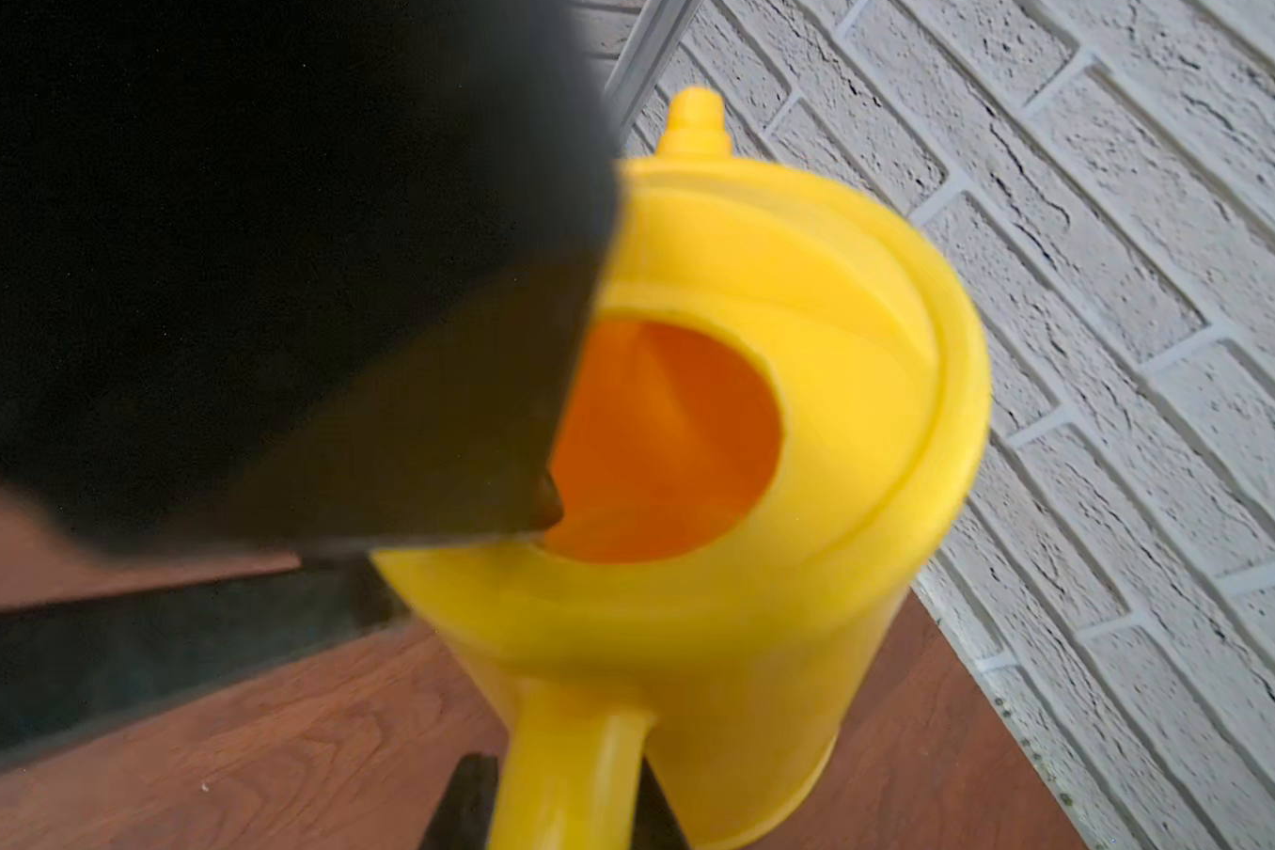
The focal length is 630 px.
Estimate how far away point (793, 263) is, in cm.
8.9
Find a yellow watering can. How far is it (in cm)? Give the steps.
Location: (843, 427)
Edges: (489, 837), (886, 211)
Size in the image = √((886 - 489)² + (837 - 211)²) = 741 px
True size ≈ 9.5 cm
Depth = focal length · true size / size in the image = 630 · 9.5 / 741 = 8.1 cm
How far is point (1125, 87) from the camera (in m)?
0.395
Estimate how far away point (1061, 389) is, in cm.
46.1
